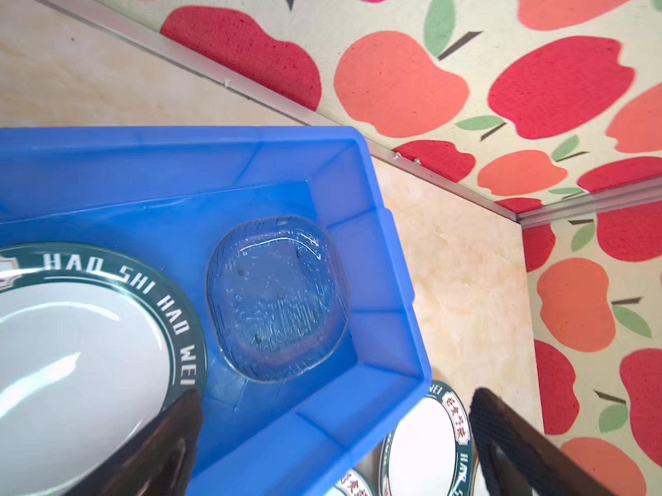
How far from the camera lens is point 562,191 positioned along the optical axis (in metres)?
0.585

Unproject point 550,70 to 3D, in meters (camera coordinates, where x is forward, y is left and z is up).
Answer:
(0.319, -0.260, 0.198)

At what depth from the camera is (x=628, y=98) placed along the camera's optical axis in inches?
13.80

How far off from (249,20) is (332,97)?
125mm

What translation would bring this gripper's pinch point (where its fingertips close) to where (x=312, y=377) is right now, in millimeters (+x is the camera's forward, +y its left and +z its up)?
(203, 21, -79)

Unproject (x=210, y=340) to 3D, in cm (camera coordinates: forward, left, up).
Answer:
(24.9, 10.6, -7.6)

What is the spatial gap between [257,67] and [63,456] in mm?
364

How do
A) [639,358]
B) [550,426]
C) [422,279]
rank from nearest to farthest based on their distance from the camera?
[422,279] → [639,358] → [550,426]

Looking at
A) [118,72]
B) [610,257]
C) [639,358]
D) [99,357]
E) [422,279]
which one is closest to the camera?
[99,357]

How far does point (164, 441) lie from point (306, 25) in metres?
0.332

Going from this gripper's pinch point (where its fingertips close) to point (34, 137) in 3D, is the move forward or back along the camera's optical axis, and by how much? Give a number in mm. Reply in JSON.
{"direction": "forward", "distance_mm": 41}

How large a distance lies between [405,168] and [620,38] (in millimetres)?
271

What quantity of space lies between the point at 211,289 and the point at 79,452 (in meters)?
0.125

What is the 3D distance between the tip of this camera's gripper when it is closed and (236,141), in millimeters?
166

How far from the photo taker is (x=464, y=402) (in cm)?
43.5

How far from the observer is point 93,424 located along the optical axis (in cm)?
19.6

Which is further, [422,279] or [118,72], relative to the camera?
[422,279]

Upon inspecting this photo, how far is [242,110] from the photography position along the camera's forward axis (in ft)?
1.003

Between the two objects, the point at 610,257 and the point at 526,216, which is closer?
the point at 610,257

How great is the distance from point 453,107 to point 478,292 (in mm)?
306

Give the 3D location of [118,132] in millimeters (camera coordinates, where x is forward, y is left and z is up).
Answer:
(155, 117, 60)

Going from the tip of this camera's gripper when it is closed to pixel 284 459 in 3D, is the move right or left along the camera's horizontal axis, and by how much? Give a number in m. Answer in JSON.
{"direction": "left", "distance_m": 0.037}

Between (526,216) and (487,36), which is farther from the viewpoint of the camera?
(526,216)

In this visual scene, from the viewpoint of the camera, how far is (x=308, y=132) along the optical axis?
0.745 ft

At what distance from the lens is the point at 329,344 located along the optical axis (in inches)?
11.61

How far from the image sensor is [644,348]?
50.8 centimetres

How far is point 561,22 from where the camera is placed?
0.268m
